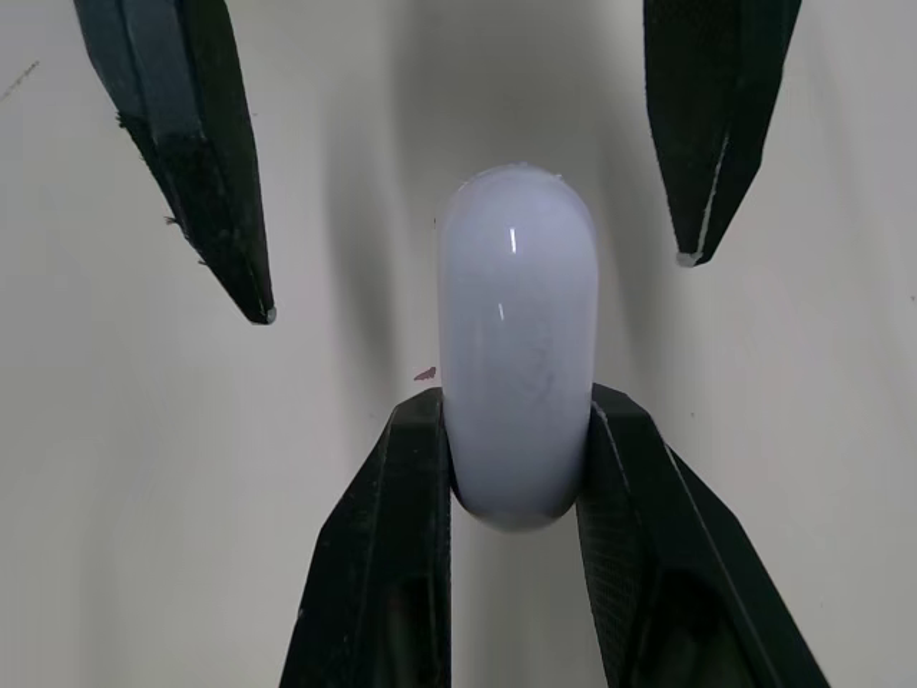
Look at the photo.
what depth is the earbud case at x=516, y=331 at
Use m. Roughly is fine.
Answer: 0.07 metres
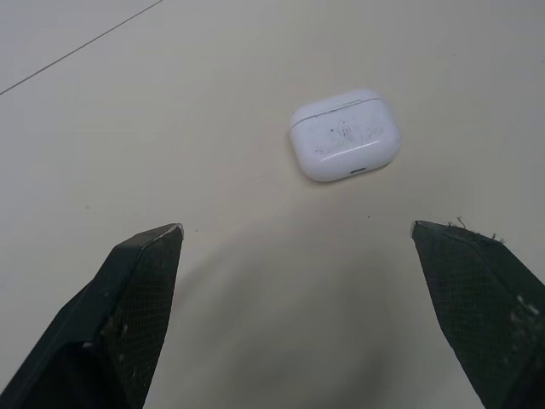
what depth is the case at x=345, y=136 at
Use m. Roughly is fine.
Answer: 0.15 metres
